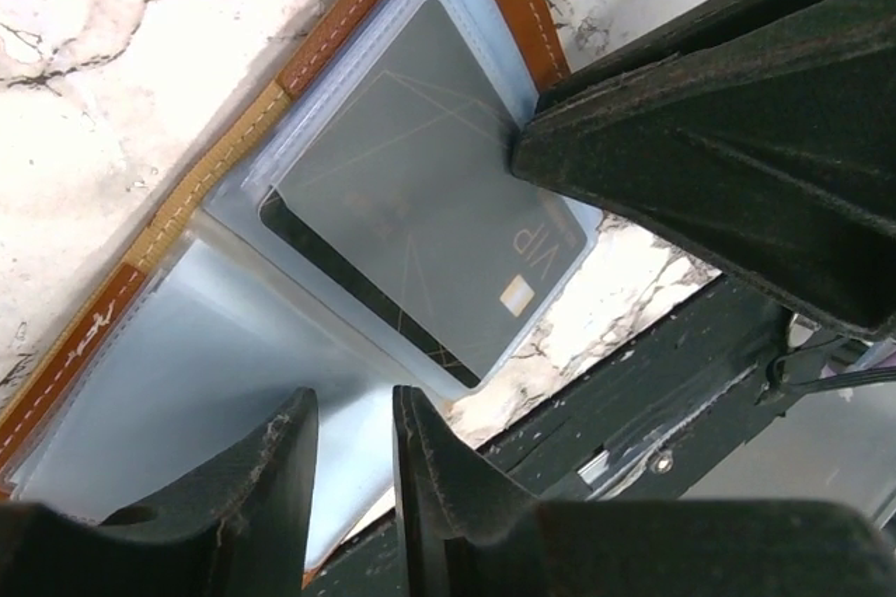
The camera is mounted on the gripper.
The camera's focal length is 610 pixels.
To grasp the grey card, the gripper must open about 0.054 meters.
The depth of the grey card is 0.134 meters.
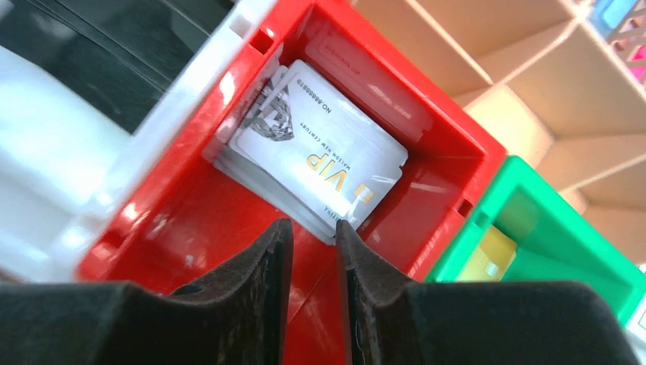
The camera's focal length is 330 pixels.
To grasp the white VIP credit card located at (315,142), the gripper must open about 0.061 meters.
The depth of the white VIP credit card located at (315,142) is 0.187 meters.
